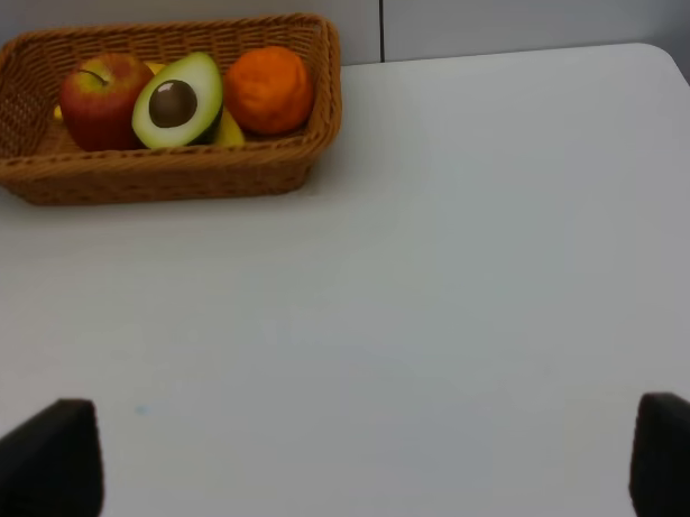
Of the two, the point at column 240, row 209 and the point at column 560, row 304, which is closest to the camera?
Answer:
The point at column 560, row 304, I think.
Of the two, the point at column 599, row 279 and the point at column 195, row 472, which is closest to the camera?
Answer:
The point at column 195, row 472, I think.
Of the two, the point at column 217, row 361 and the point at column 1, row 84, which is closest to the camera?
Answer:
The point at column 217, row 361, I think.
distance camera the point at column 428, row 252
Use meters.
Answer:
Roughly 0.510 metres.
